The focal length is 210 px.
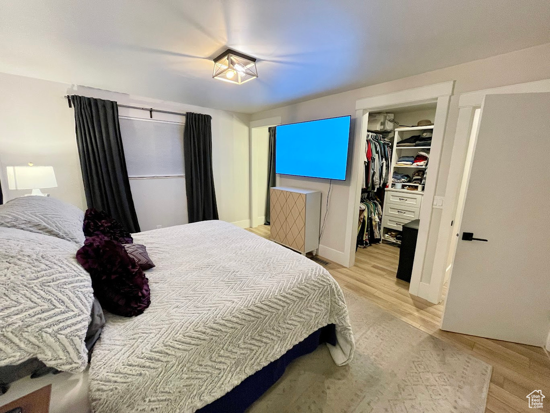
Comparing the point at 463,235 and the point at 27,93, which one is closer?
the point at 463,235

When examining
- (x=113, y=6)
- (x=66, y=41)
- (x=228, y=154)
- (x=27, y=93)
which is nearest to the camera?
(x=113, y=6)

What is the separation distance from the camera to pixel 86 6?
1192mm

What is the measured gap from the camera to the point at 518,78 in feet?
5.34

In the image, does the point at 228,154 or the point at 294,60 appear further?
the point at 228,154

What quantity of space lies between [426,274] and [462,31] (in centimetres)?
213

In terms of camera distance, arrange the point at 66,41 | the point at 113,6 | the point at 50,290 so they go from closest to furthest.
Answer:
the point at 50,290 → the point at 113,6 → the point at 66,41

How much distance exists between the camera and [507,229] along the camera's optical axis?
1624mm

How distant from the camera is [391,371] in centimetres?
152

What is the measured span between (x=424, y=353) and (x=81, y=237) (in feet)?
8.42

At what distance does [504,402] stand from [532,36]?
2383 mm

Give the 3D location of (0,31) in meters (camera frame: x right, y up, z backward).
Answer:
(-1.84, 1.18, -1.42)

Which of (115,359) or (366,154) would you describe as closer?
(115,359)

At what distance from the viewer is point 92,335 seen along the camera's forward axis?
910mm

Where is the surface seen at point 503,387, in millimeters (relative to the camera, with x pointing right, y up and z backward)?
(1520, -1205, -1409)

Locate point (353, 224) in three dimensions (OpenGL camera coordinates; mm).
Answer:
(1059, -242, -2846)

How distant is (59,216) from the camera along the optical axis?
1.21 m

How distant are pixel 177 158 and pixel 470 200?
3718 millimetres

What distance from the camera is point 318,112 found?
10.00 feet

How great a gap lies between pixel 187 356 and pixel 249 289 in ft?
1.43

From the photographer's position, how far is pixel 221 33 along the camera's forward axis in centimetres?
145

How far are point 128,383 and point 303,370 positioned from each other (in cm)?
116

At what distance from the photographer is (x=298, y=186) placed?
3516 mm
